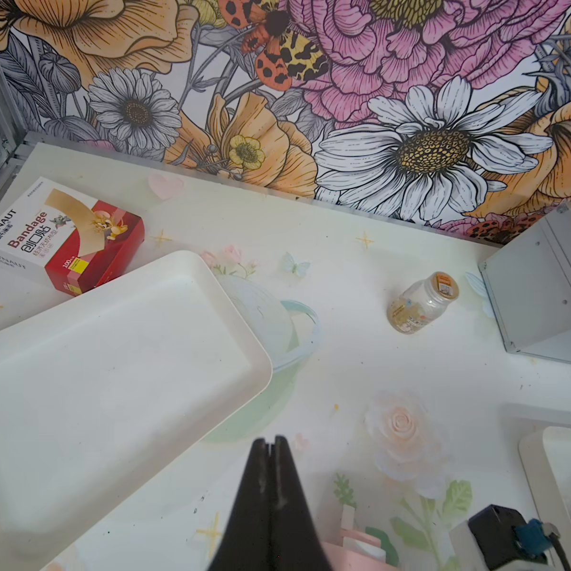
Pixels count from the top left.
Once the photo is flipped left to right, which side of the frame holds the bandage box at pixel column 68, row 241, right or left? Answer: right
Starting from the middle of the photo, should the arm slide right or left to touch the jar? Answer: right
